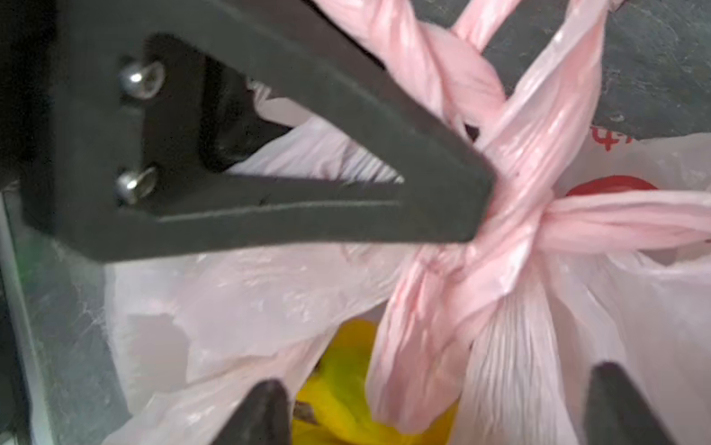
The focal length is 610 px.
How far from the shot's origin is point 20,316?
41.2 centimetres

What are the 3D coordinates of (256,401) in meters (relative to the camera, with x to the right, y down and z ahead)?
(-0.013, 0.022, 0.096)

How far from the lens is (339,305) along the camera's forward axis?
0.145 m

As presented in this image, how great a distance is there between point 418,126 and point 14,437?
14.06 inches

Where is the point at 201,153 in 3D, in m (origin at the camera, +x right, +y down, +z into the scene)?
(-0.031, -0.014, 0.129)

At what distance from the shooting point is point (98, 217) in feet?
0.415

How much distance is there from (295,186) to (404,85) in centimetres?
3.0

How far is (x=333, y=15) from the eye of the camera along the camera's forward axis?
10.6cm

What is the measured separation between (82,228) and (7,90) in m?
0.029

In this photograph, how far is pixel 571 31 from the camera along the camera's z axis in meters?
0.107

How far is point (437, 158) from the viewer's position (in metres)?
0.107

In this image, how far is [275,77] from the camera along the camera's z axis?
0.102 m

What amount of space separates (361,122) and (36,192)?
0.068m

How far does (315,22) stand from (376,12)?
0.011m

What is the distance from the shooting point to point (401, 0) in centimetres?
10.2

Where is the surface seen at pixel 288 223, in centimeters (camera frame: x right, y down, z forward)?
(-1.2, -0.1, 12.1)

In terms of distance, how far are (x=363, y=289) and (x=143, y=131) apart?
0.187 ft

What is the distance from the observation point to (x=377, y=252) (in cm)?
13.7
